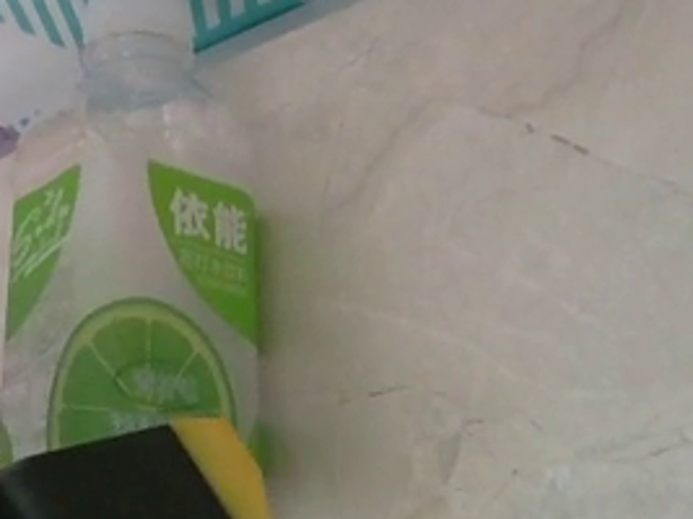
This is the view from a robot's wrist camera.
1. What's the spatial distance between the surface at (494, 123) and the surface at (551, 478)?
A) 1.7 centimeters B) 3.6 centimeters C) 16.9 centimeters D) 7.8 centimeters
D)
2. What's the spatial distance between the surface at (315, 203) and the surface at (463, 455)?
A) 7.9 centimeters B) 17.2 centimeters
A)
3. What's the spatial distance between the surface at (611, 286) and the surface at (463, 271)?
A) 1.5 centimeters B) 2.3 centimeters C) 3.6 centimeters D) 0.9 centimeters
C)
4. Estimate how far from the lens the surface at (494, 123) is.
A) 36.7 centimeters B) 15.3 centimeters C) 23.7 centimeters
C)
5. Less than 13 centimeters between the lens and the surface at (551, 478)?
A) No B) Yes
A)
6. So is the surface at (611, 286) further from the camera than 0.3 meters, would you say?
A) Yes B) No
B)
